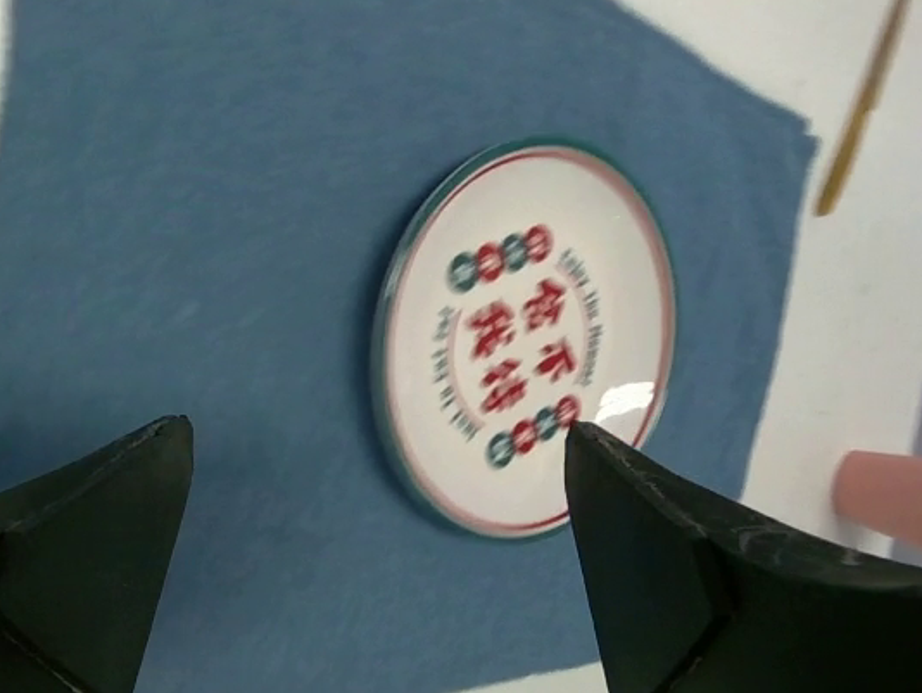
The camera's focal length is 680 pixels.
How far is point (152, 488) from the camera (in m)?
0.128
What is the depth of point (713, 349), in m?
0.445
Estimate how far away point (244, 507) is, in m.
0.282
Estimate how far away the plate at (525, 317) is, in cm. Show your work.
True size ≈ 19.5 cm
Edge pixels: (524, 140), (524, 536)
Size in the image = 536 - 140 = 396 px
Distance from the camera = focal length · true size / size in the image = 680 · 19.5 / 396 = 33.5 cm
